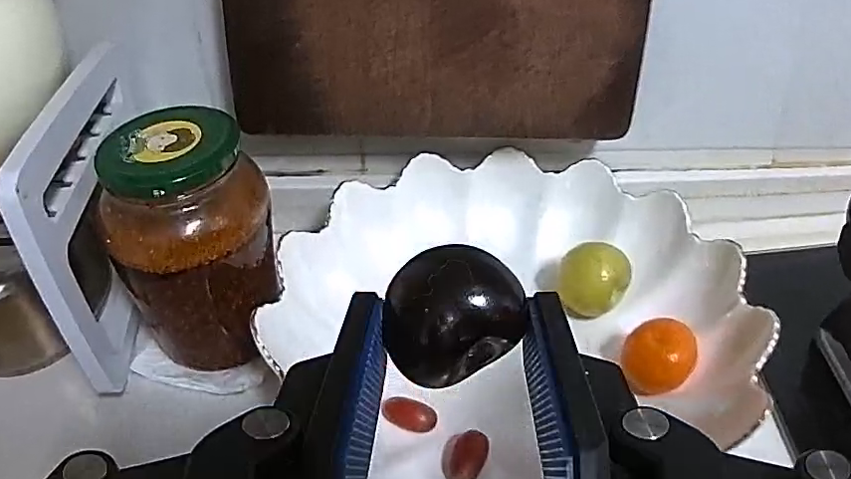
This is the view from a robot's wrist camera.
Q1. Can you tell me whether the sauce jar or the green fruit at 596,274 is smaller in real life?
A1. the green fruit

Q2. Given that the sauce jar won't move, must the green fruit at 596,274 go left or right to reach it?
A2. left

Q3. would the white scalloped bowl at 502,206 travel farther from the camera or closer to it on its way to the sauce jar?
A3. closer

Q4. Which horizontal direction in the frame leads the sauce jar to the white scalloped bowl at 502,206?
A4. right

